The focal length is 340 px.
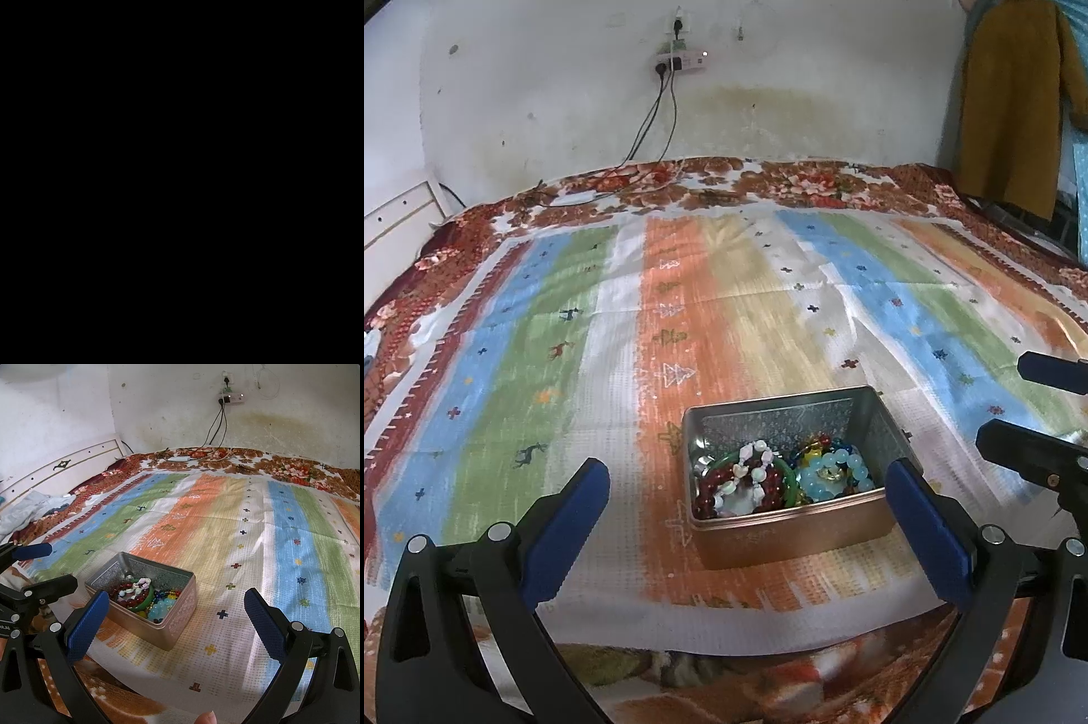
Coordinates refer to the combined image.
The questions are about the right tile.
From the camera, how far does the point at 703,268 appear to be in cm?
55.0

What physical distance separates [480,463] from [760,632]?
0.913 feet

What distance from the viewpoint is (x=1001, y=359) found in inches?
14.30

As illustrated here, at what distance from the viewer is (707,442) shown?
0.826ft

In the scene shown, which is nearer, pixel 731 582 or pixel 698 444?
pixel 731 582

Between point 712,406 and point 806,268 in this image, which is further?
point 806,268

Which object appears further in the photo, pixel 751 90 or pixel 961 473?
pixel 751 90

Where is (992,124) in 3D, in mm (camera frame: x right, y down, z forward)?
(934, -870, 711)

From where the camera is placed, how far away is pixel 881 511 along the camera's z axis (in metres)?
0.18

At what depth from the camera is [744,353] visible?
1.251 feet

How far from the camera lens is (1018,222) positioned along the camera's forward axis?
83.2 centimetres

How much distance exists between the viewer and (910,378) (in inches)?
13.14

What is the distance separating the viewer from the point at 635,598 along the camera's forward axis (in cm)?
17.7

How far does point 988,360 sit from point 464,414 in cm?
65.5

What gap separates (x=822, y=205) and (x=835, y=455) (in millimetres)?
805

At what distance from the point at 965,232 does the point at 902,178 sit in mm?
340

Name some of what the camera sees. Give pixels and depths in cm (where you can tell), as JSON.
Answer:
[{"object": "striped cloth", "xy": [741, 311], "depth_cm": 44.7}, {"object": "green bangle", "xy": [790, 472]}, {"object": "open copper-coloured tin box", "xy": [790, 529], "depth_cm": 17.3}]

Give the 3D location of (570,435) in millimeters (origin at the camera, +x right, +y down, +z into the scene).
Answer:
(-141, 66, 284)
